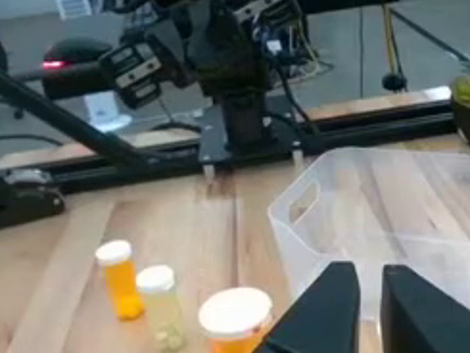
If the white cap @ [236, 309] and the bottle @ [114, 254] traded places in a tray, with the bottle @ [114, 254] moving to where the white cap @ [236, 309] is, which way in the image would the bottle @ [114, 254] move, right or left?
Right
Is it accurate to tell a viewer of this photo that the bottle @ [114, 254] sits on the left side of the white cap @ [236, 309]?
Yes
